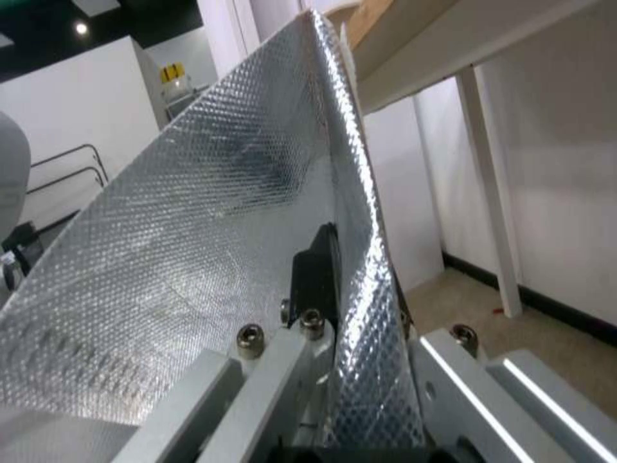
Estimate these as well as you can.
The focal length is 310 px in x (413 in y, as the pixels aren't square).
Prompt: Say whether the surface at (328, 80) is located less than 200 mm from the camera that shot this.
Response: yes

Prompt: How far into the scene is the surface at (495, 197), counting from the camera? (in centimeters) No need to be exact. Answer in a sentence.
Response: The surface at (495, 197) has a depth from the camera of 101 cm.

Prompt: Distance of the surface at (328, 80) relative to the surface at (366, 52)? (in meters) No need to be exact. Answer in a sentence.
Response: From the surface at (366, 52) to the surface at (328, 80) it is 0.21 m.

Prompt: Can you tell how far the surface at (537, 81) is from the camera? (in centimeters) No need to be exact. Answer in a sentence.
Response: From the lens, the surface at (537, 81) is about 85 cm away.

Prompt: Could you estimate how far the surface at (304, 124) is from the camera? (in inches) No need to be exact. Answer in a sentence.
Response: The camera is separated from the surface at (304, 124) by 6 in.

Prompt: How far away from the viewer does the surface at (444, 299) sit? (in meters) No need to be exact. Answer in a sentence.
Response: From the lens, the surface at (444, 299) is about 1.33 m away.

